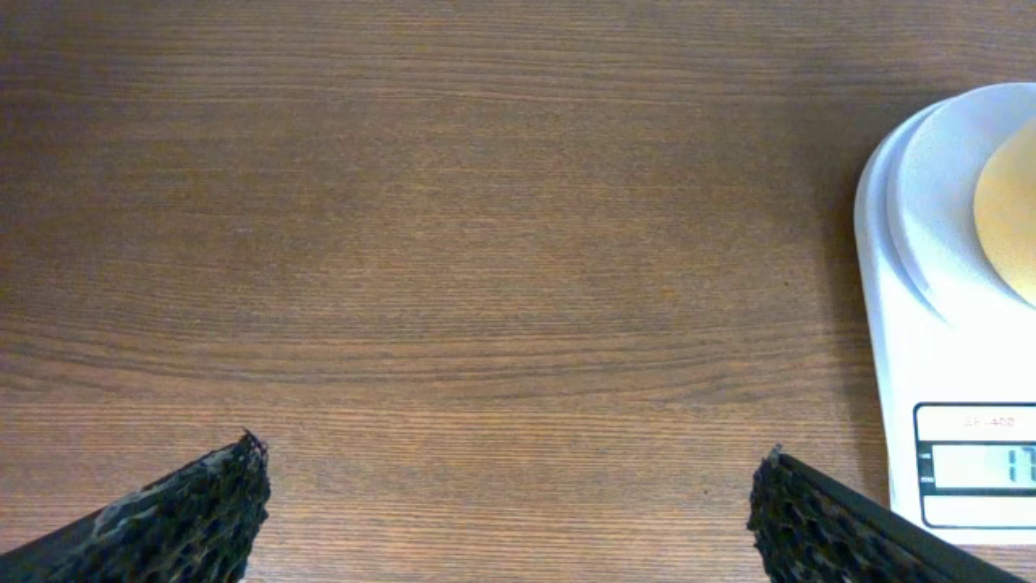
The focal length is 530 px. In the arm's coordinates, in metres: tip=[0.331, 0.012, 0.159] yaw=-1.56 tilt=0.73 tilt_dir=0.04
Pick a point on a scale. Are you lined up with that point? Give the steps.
Scale: pixel (951, 316)
Spot straight below the gripper: (527, 452)
Offset right in the image ≈ 0.197 m
Offset up in the image ≈ 0.061 m
Image right, in the arm's axes = (cos(yaw), sin(yaw)) = (cos(-1.56), sin(-1.56)) = (0.011, -1.000)
Image up, in the arm's axes = (-sin(yaw), cos(yaw)) = (1.000, 0.011)
Move = offset right · image right + offset up · image up = 0.197 · (0.011, -1.000) + 0.061 · (1.000, 0.011) = (0.063, -0.196) m
Goal = tip + move = (0.331, 0.012) + (0.063, -0.196) = (0.394, -0.184) m
Distance to move = √(0.063² + (-0.196)²) = 0.206 m
Lined up (within 0.02 m)? 0.206 ≥ 0.02, so no
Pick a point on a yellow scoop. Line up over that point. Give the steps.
Yellow scoop: pixel (1006, 193)
Spot straight below the gripper: (527, 452)
Offset right in the image ≈ 0.197 m
Offset up in the image ≈ 0.104 m
Image right, in the arm's axes = (cos(yaw), sin(yaw)) = (cos(-1.56), sin(-1.56)) = (0.011, -1.000)
Image up, in the arm's axes = (-sin(yaw), cos(yaw)) = (1.000, 0.011)
Move = offset right · image right + offset up · image up = 0.197 · (0.011, -1.000) + 0.104 · (1.000, 0.011) = (0.106, -0.196) m
Goal = tip + move = (0.331, 0.012) + (0.106, -0.196) = (0.437, -0.184) m
Distance to move = √(0.106² + (-0.196)²) = 0.223 m
Lined up already (within 0.02 m)? 0.223 ≥ 0.02, so no
